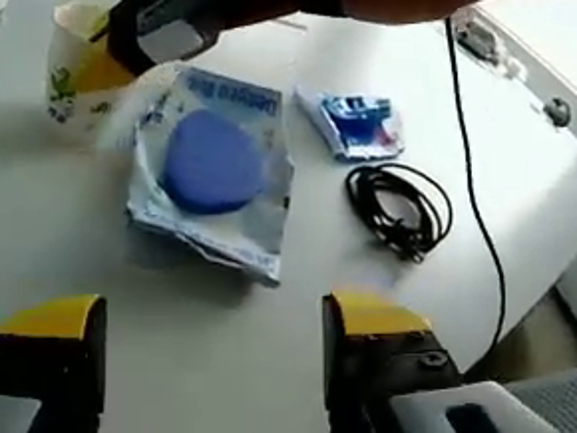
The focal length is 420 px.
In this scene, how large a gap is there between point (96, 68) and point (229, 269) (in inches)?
5.80

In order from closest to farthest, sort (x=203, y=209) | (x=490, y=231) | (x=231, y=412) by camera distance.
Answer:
(x=231, y=412)
(x=203, y=209)
(x=490, y=231)

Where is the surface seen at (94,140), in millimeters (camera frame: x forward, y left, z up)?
(268, 135, 50)

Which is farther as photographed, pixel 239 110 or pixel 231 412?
pixel 239 110

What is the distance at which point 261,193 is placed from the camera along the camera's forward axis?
12.57 inches

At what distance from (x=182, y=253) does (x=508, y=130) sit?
3.004ft

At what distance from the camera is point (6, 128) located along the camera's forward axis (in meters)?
0.24

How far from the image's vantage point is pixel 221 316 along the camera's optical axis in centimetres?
24.1

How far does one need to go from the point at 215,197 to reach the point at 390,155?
263 mm

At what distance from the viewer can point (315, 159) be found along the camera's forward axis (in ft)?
1.31

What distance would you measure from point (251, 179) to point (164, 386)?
0.17 m

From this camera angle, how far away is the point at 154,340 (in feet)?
0.69

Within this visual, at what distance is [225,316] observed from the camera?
0.24 meters

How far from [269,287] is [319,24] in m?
0.62

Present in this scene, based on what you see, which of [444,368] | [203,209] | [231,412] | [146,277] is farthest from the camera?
[203,209]

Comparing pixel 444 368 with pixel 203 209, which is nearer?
pixel 444 368

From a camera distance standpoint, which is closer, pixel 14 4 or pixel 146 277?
pixel 146 277

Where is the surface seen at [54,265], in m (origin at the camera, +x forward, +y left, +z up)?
(0.203, 0.124, -0.032)

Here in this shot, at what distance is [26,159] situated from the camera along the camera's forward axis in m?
0.23

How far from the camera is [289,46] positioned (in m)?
0.57

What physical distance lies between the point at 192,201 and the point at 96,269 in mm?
82

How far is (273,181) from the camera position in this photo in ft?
1.09

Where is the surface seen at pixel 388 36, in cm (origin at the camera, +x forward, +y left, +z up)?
(94.3, -25.9, 42.4)
